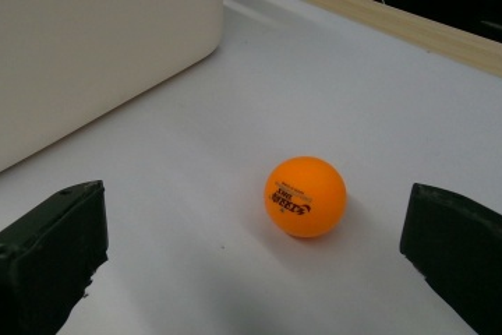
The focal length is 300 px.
Input: Tell me how wide the small orange ping-pong ball at (306, 187) is.
Output: 3.8 cm
Input: How far off is the small orange ping-pong ball at (306, 187) from whoever took this picture?
Output: 13.6 cm
Input: What depth would a depth sensor at the camera report for the wooden strip at (476, 52)?
Output: 27.6 cm
